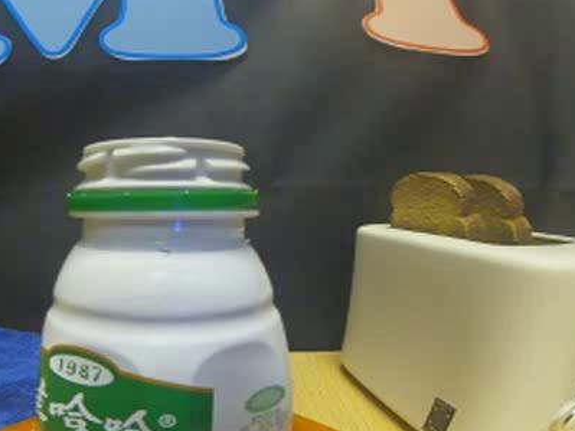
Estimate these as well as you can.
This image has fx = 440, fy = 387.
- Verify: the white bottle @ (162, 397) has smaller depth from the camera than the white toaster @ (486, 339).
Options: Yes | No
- Yes
